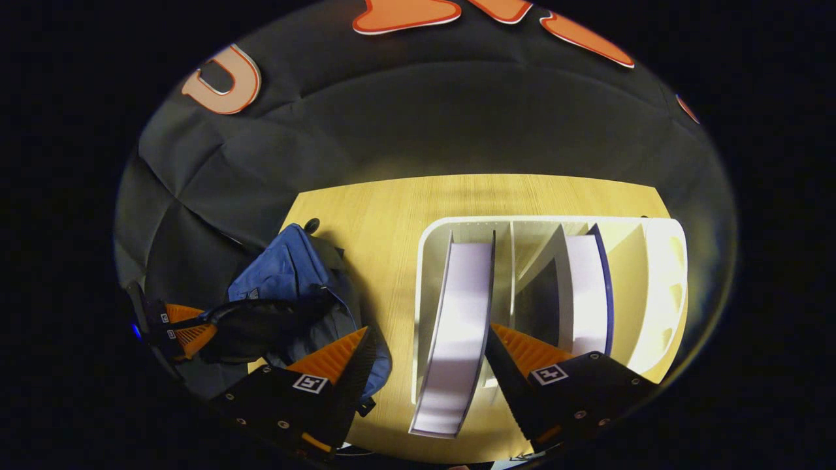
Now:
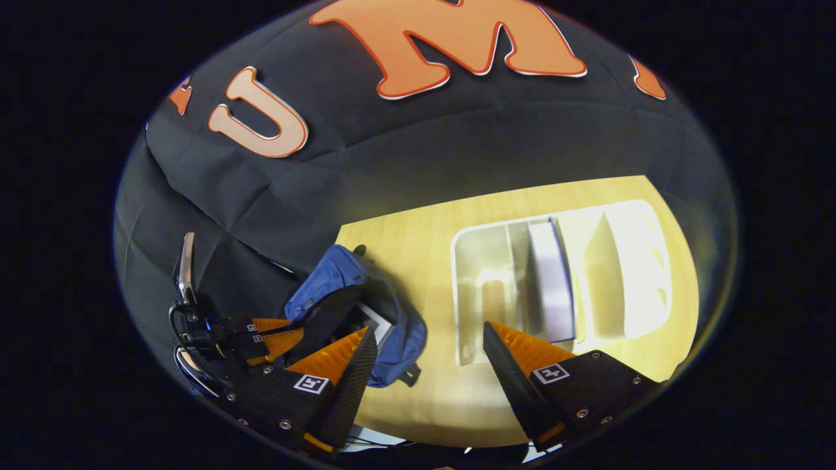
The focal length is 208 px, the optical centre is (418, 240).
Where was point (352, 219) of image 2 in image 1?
[309, 187]
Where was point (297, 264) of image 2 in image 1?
[247, 236]
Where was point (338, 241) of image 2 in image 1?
[292, 213]
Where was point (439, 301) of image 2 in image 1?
[399, 303]
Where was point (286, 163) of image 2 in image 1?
[239, 120]
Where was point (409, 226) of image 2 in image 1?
[373, 202]
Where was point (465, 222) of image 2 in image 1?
[442, 205]
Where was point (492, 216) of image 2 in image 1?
[478, 201]
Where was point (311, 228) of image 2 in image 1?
[264, 196]
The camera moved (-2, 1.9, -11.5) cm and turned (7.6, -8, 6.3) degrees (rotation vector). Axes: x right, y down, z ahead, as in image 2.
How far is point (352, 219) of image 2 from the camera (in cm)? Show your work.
In image 1: (309, 187)
Lens distortion: too large to triangulate
Depth by eye ≈ 70.8 cm
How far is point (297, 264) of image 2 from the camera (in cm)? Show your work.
In image 1: (247, 236)
Lens distortion: too large to triangulate
Depth by eye ≈ 74.7 cm
